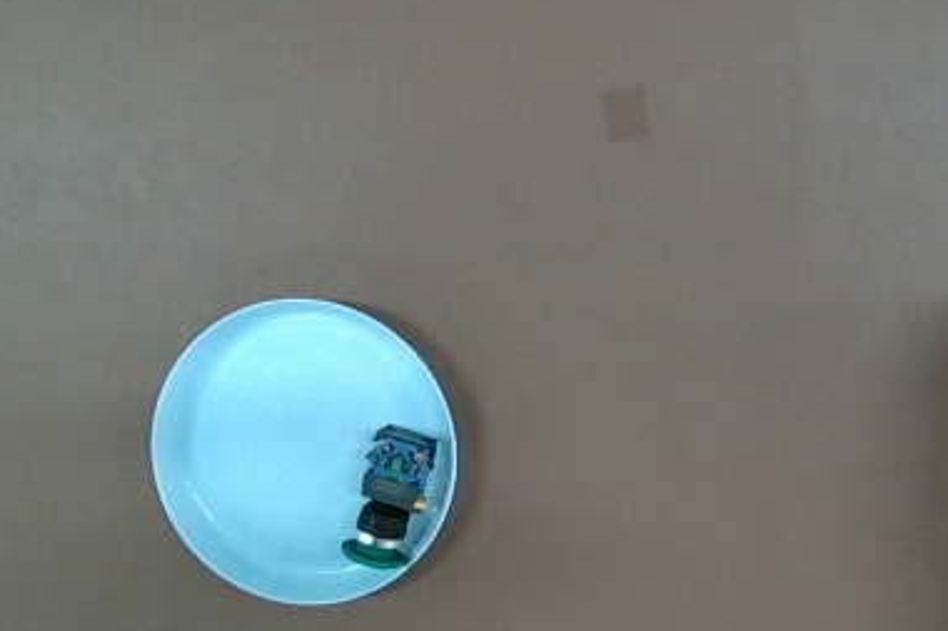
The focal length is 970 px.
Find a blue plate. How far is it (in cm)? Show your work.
Location: (273, 402)
Edges: (153, 452), (455, 452)
Apparent size = 455 - 153 = 302 px
True size ≈ 18.3 cm
Distance from the camera = focal length * true size / apparent size = 970 * 18.3 / 302 = 58.8 cm
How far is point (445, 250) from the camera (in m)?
0.573
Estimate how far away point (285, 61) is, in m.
0.568
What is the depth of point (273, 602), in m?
0.601
